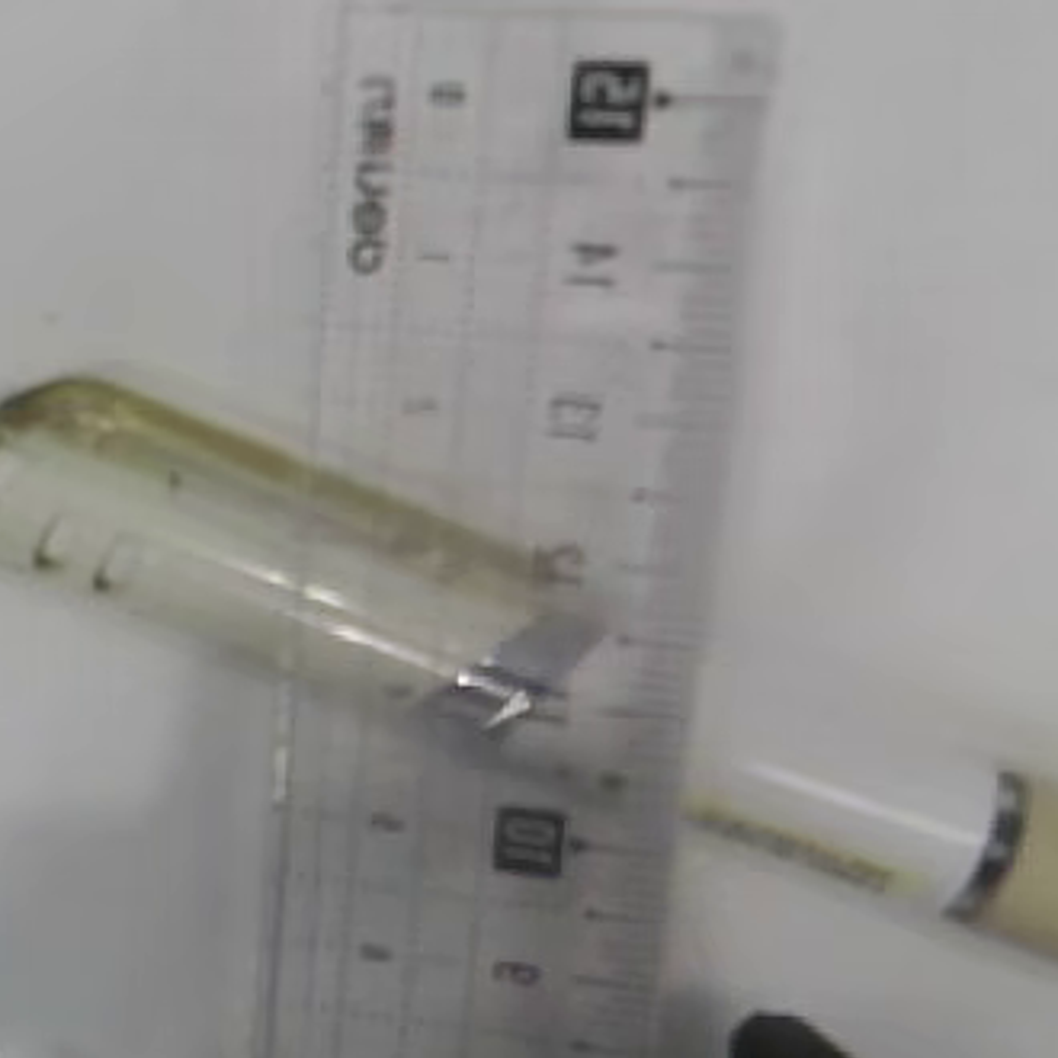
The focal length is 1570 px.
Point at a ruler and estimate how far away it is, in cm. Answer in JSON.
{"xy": [537, 174], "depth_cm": 11.6}
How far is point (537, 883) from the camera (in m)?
0.124
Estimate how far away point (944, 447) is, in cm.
11.4
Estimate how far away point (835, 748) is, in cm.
11.3
